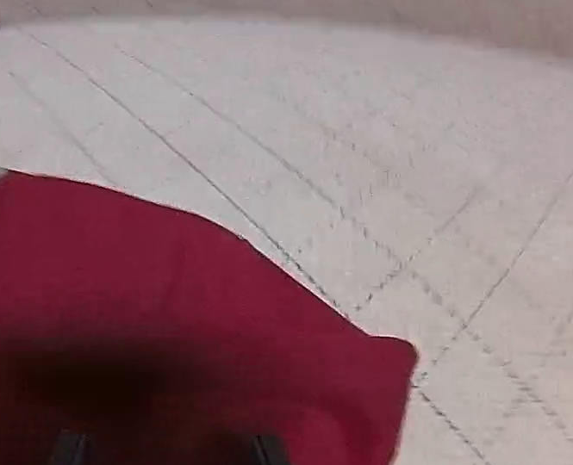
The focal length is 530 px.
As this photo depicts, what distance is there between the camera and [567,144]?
0.281 meters

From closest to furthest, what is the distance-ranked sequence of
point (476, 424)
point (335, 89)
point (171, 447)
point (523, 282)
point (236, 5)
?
point (171, 447)
point (476, 424)
point (523, 282)
point (335, 89)
point (236, 5)

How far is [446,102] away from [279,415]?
0.214m

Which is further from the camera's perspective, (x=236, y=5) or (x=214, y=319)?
(x=236, y=5)

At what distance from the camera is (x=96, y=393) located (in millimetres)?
149

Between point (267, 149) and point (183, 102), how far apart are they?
59mm

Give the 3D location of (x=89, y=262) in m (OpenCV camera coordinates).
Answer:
(-0.070, 0.010, 0.181)

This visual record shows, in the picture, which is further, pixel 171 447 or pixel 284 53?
pixel 284 53

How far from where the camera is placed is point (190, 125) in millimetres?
256

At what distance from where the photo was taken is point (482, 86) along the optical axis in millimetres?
315

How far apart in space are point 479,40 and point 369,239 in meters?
0.227

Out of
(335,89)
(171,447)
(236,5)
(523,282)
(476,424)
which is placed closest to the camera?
(171,447)

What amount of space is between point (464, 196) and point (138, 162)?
0.492ft

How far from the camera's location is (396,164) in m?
0.246

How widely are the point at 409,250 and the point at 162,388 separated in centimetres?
11.3

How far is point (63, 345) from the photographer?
15.9cm

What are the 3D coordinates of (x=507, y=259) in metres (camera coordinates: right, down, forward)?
(0.095, 0.009, 0.214)

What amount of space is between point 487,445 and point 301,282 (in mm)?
89

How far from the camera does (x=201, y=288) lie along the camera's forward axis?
0.175 meters

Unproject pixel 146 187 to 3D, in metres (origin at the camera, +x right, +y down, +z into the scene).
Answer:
(-0.059, -0.020, 0.223)

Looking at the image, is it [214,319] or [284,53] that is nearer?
[214,319]

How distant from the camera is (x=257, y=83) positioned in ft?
0.946

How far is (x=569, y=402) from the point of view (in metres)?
0.173
